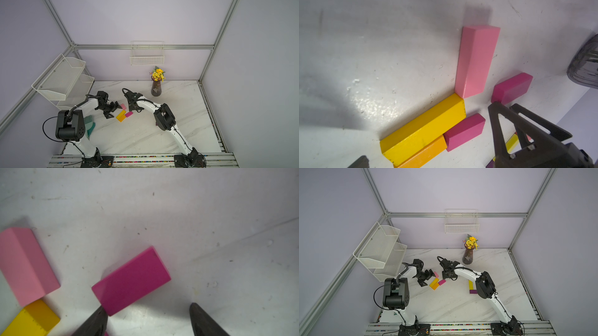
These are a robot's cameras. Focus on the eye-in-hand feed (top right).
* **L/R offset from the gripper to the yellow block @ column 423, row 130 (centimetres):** left 0.9
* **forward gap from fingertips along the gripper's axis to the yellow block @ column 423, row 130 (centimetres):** 2.9
